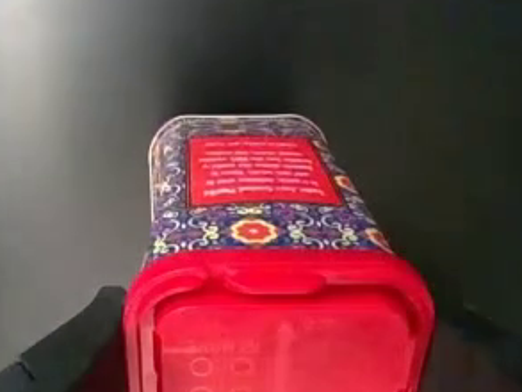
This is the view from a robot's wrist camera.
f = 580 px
Of the red tin near (270,334) and the spot at (152,45), the more remote from the camera is the spot at (152,45).
Of the spot at (349,20) and the spot at (275,241), the more remote from the camera is the spot at (349,20).
Of the spot at (36,140) and the spot at (412,321), the more remote from the camera is the spot at (36,140).
Of the spot at (185,262) and the spot at (471,6), the more remote from the camera is the spot at (471,6).
